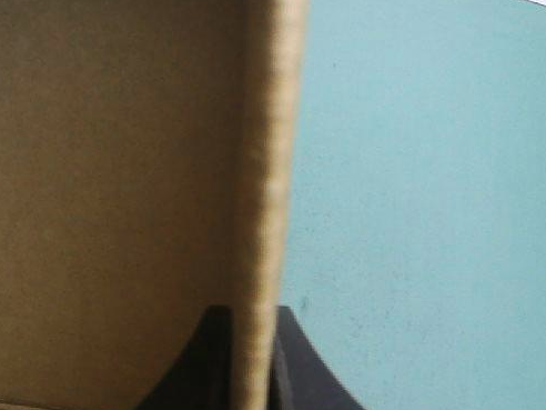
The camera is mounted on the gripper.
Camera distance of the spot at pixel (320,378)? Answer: 3.5 inches.
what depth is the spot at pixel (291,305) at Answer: 16.1 inches.
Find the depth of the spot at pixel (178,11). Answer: 5.5 inches.
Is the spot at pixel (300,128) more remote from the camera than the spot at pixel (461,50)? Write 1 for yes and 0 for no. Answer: 0
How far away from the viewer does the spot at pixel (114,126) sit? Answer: 5.8 inches.
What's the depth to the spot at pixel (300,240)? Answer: 16.8 inches.
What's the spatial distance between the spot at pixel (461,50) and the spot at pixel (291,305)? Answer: 12.0 inches.
